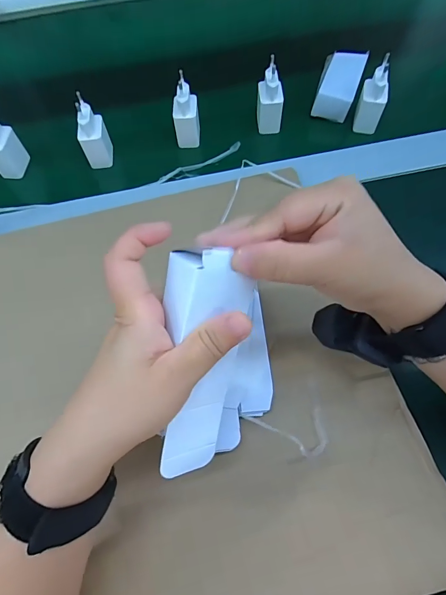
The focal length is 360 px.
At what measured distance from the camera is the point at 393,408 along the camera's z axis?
0.305 meters

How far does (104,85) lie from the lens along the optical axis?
0.580 metres

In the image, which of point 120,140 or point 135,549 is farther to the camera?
point 120,140

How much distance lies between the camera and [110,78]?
1.897ft

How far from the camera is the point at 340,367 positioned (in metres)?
0.317

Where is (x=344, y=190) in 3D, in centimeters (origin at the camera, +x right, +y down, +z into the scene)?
(6.3, -5.6, 19.0)

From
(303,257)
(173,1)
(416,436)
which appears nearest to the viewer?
(303,257)

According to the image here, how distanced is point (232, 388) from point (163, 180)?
258 mm

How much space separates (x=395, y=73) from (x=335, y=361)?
1.768 ft

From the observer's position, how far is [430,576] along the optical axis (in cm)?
25.0

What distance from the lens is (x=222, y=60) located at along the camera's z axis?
2.544ft

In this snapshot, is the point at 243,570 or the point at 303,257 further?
the point at 243,570

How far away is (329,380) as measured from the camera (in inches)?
12.37

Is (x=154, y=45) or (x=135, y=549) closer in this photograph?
(x=135, y=549)

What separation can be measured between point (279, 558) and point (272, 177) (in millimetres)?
355

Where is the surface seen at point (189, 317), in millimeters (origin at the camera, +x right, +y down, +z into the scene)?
(-17, 11, 191)

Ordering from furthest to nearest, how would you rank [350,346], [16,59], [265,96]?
[16,59], [265,96], [350,346]

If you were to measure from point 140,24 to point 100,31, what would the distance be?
8.4 centimetres

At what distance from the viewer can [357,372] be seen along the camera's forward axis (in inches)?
12.41

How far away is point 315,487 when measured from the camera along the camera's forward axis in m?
0.292

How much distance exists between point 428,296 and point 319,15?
2.265 ft

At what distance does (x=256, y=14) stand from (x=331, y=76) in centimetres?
37.0

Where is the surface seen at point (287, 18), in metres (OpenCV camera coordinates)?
(0.122, -0.526, 0.694)
